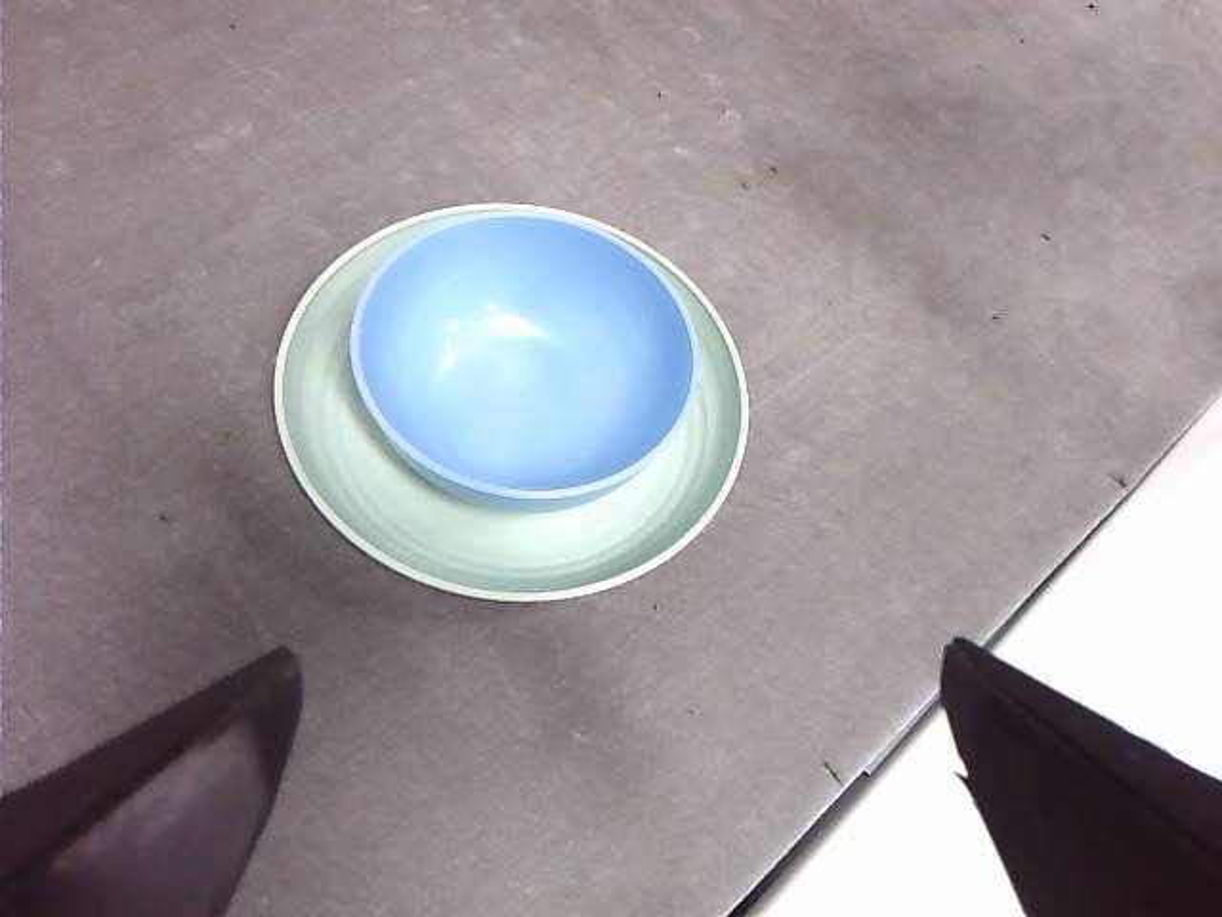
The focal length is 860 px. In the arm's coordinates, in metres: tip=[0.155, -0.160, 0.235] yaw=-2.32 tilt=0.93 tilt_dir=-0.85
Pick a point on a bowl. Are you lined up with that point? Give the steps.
Bowl: at (524, 358)
Going straight down, the gripper lands at: (544, 875)
Error right in the image ≈ -0.021 m
Error up in the image ≈ 0.211 m
Image right, in the arm's axes = (cos(yaw), sin(yaw)) = (cos(-2.32), sin(-2.32)) = (-0.681, -0.732)
Image up, in the arm's axes = (-sin(yaw), cos(yaw)) = (0.732, -0.681)
Move = error right × image right + error up × image up = -0.021 × (-0.681, -0.732) + 0.211 × (0.732, -0.681) = (0.169, -0.128) m
New position = tip + move = (0.155, -0.160) + (0.169, -0.128) = (0.324, -0.288) m
Length of the move = √(0.169² + (-0.128)²) = 0.212 m
Lined up (within 0.02 m)? 0.212 ≥ 0.02, so no
